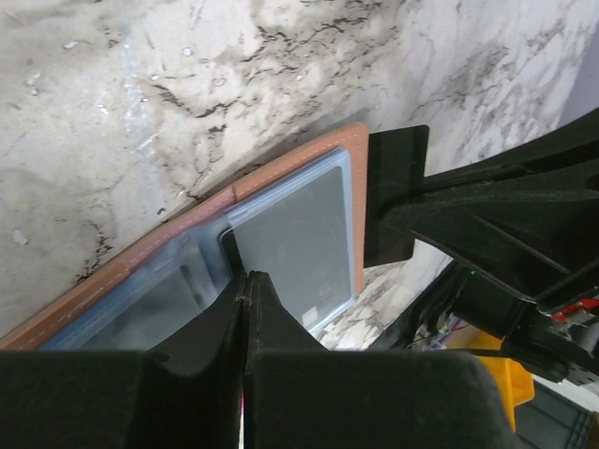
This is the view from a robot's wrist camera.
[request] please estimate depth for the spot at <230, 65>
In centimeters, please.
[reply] 12.2 centimeters.
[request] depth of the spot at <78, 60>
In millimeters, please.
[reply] 88 millimeters.
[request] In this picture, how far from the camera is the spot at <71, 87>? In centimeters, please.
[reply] 8.9 centimeters.
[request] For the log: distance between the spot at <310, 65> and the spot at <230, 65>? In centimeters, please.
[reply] 3.8 centimeters.
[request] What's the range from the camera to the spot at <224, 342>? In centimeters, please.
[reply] 8.1 centimeters.
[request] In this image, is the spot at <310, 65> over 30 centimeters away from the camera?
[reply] Nope.
